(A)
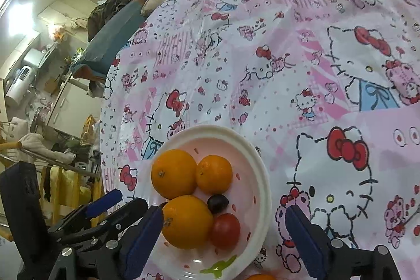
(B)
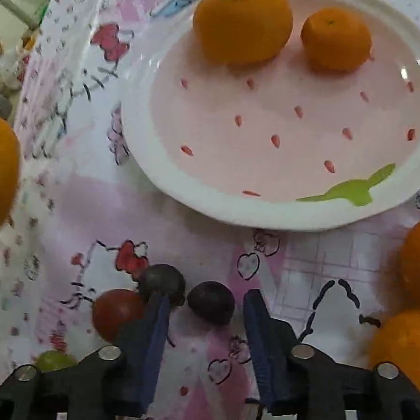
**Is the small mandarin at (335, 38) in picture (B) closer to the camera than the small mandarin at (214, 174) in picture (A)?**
yes

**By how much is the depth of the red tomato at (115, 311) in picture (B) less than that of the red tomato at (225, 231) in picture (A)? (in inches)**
1.3 in

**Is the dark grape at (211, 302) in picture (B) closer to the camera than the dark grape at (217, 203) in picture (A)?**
yes

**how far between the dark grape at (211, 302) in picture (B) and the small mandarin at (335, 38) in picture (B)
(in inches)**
6.2 in

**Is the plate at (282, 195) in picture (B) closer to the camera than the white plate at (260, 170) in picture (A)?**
yes

